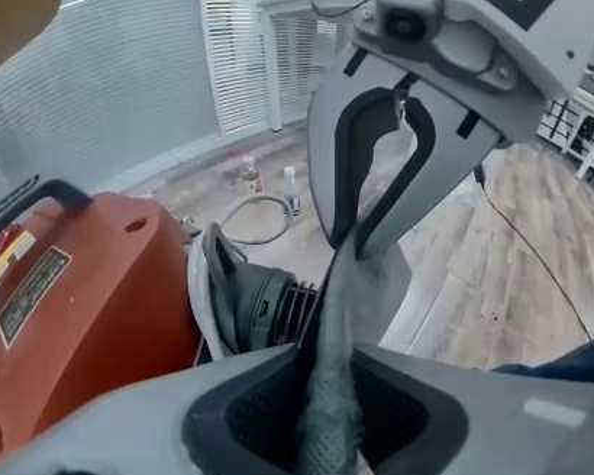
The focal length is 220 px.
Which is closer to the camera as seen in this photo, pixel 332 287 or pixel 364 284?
pixel 332 287

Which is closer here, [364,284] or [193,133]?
[364,284]

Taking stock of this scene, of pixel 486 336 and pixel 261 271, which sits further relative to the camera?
pixel 486 336

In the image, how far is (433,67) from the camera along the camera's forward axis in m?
0.075

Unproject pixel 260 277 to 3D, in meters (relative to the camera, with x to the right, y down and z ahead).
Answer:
(-0.022, 0.024, 0.130)

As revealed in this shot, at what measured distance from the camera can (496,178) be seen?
3.156 ft

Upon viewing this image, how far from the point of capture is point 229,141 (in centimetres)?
123.9

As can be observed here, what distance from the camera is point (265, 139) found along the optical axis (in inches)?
49.19

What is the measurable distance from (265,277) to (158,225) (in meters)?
0.066

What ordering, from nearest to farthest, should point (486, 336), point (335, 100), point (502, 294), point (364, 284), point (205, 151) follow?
1. point (335, 100)
2. point (364, 284)
3. point (486, 336)
4. point (502, 294)
5. point (205, 151)

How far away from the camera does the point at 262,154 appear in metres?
1.115

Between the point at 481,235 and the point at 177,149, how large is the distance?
1.478 m

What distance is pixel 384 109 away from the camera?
0.378 feet

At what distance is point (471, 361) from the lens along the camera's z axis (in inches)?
15.58

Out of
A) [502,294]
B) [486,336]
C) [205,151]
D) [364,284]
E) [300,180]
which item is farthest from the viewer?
[205,151]

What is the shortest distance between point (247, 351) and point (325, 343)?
0.049m

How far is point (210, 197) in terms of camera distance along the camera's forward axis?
2.855ft

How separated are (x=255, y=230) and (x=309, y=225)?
0.596 ft

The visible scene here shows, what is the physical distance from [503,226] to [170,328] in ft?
3.673

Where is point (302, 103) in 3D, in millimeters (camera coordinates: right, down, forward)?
(22, -965, 1428)

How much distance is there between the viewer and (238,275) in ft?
0.427

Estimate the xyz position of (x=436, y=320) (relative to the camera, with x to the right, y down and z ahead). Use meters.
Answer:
(0.360, 0.220, 0.482)

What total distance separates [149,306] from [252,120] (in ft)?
4.658
